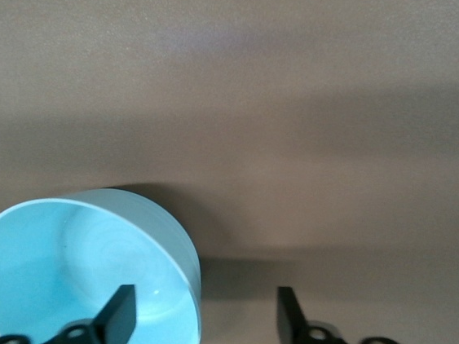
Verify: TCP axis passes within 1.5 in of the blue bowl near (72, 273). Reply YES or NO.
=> NO
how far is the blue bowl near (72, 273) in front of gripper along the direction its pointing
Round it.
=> 4 cm in the pointing direction.
